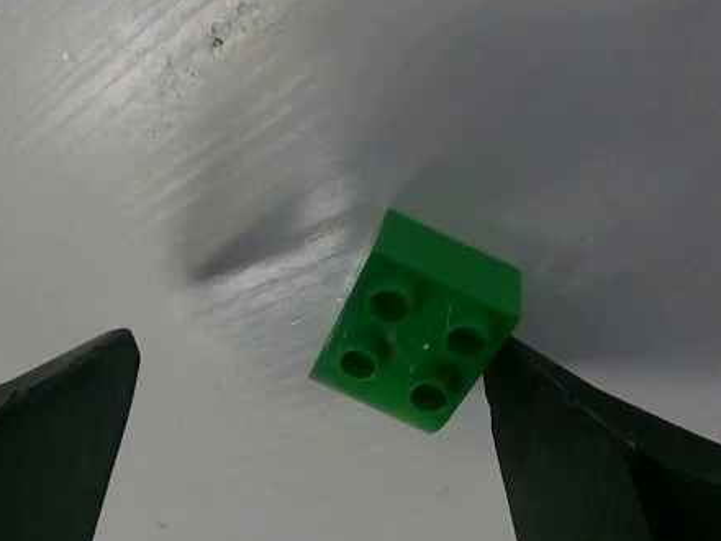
(1) Is it more than 26 centimetres from the camera to the dark green brick @ 420,325? (Y/N)
Solution: N
(2) Straight-line distance, the spot at 664,215 to the table @ 40,76?
Solution: 13.5 centimetres
(3) From the camera's point of view, is the spot at 25,363 or the spot at 310,122 farther away?
Solution: the spot at 25,363
(4) The spot at 351,238 is how far from the dark green brick @ 420,325?
Solution: 2.6 centimetres
(5) Please tell me the depth of the table @ 40,76 as seen from the camera.
Solution: 13.9 centimetres
(6) Measure how far the spot at 341,189 and the spot at 25,363 are from each other.
Solution: 11.6 centimetres
(7) How far do you reckon the spot at 310,122 is from the spot at 133,271?
Solution: 6.3 centimetres
(8) Work out how far the spot at 664,215 is from the camera's viewpoint.
Solution: 12.8 centimetres
